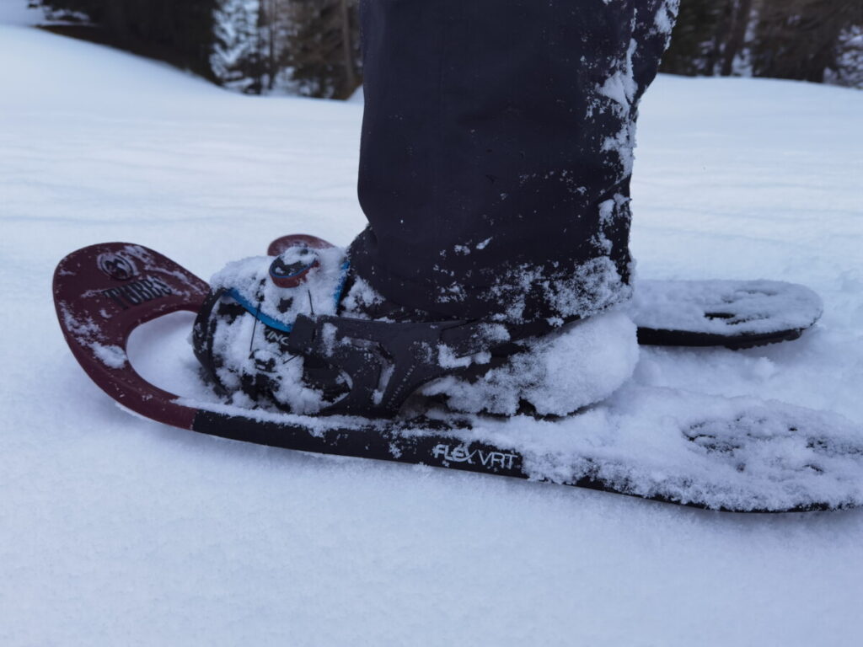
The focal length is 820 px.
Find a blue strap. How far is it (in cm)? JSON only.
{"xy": [281, 323], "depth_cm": 58.1}
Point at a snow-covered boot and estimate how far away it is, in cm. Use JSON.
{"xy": [387, 346], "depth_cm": 54.9}
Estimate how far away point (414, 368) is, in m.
0.545
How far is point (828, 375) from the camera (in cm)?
65.2
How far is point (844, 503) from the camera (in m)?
0.477
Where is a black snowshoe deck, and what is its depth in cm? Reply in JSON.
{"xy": [525, 448], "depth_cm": 52.0}
